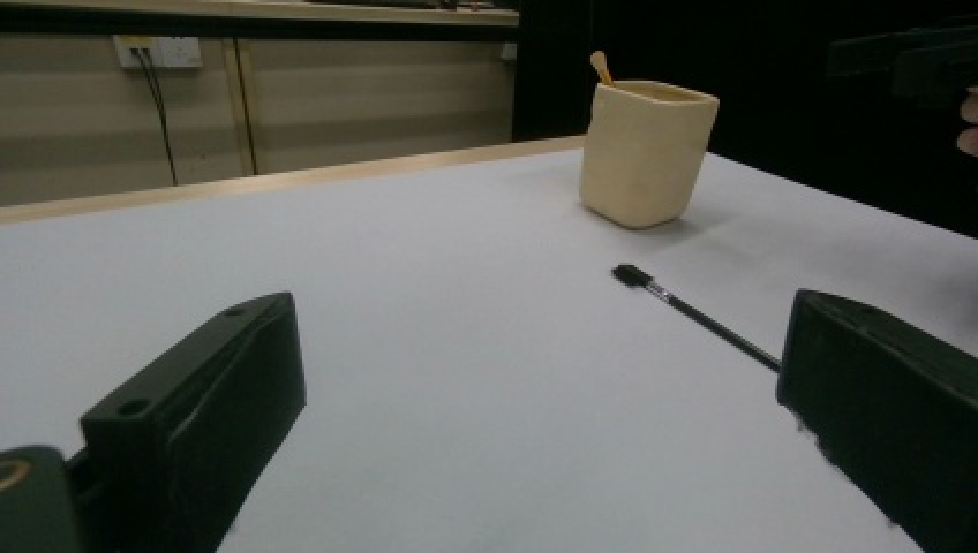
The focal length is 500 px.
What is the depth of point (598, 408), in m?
0.25
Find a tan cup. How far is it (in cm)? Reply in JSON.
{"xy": [653, 118], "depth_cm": 38.6}
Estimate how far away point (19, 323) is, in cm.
26.4
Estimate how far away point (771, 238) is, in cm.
45.2
